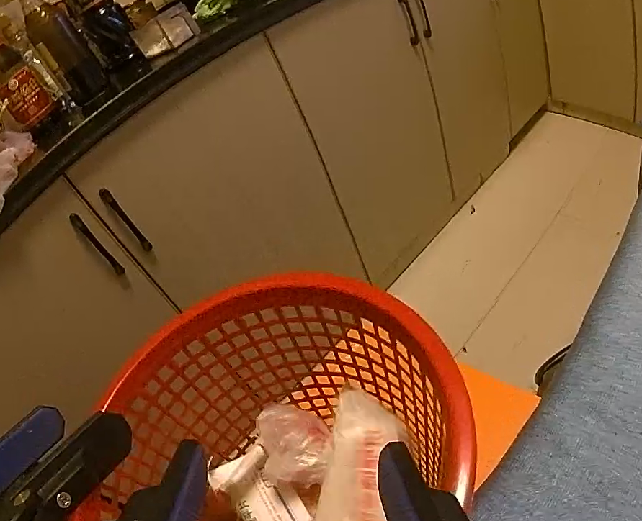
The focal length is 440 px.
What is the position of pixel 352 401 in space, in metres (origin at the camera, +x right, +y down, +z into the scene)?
(0.018, 0.077, 0.236)

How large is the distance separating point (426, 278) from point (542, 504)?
105.2 centimetres

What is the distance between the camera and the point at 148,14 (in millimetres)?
770

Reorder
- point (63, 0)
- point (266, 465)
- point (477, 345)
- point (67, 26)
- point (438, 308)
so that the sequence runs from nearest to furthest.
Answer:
point (266, 465), point (67, 26), point (63, 0), point (477, 345), point (438, 308)

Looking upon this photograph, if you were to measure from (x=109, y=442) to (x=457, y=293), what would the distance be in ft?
3.471

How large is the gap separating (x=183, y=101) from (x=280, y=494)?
0.565m

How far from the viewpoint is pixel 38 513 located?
0.287ft

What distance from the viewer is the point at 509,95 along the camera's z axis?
1272 millimetres

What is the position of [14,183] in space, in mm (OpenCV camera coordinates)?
(-393, -118, 472)

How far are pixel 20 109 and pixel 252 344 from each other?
61.0 cm

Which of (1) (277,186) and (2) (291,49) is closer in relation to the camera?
(2) (291,49)

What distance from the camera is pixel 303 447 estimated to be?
0.809 ft

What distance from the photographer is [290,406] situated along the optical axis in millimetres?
267

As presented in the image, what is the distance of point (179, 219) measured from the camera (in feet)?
2.228

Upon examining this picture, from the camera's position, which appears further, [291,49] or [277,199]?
[277,199]

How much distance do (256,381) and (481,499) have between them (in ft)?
0.580

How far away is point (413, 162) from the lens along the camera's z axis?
104.7 cm

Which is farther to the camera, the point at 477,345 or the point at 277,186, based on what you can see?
the point at 477,345

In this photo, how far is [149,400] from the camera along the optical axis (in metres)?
0.242

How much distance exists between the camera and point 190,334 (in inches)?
9.85

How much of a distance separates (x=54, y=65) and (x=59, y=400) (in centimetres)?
54.3

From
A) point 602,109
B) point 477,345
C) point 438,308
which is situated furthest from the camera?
point 602,109

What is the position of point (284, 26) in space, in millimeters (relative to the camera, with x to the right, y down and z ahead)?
(-54, -405, 680)
